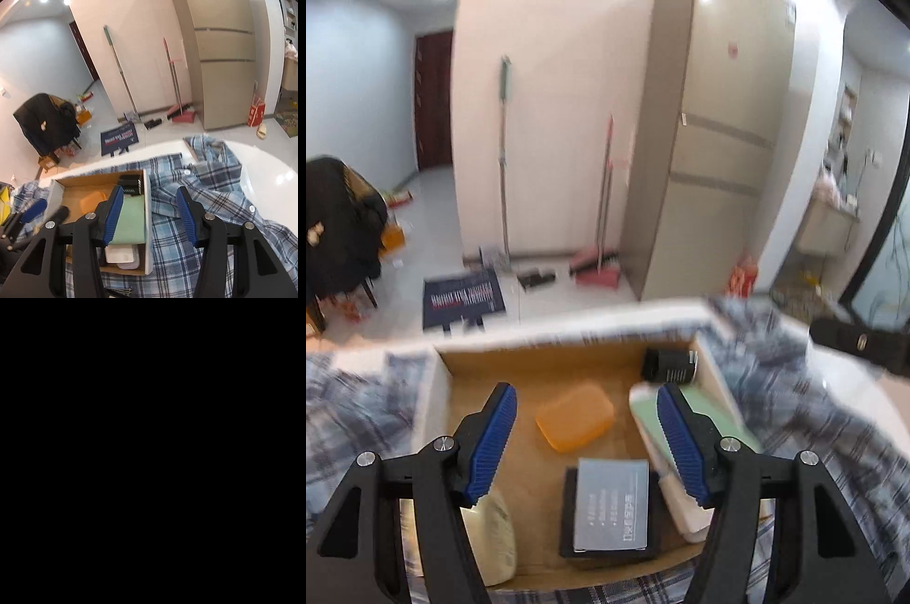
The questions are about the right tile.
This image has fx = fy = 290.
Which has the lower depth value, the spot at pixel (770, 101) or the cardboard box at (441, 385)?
The cardboard box at (441, 385).
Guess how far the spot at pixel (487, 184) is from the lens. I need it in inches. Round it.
51 inches.
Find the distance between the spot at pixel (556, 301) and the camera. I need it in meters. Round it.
1.43 meters.
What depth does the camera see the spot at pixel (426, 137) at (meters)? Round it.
2.79 meters.
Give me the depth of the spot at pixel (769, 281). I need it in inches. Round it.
67 inches.
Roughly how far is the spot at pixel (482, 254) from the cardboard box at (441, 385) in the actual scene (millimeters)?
1495 millimeters.
